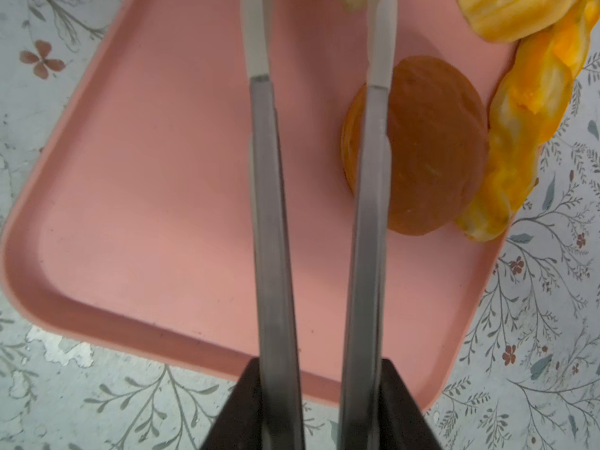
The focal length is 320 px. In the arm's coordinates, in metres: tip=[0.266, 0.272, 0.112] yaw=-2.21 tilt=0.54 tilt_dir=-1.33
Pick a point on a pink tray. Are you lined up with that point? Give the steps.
Pink tray: pixel (125, 248)
Where the gripper would land: (319, 377)
Offset right in the image ≈ -0.066 m
Offset up in the image ≈ 0.023 m
Image right, in the arm's axes = (cos(yaw), sin(yaw)) = (cos(-2.21), sin(-2.21)) = (-0.597, -0.803)
Image up, in the arm's axes = (-sin(yaw), cos(yaw)) = (0.803, -0.597)
Move = offset right × image right + offset up × image up = -0.066 × (-0.597, -0.803) + 0.023 × (0.803, -0.597) = (0.058, 0.039) m
New position = tip + move = (0.266, 0.272) + (0.058, 0.039) = (0.324, 0.311) m
Distance to move = √(0.058² + 0.039²) = 0.070 m
Lined up (within 0.02 m)? 0.070 ≥ 0.02, so no
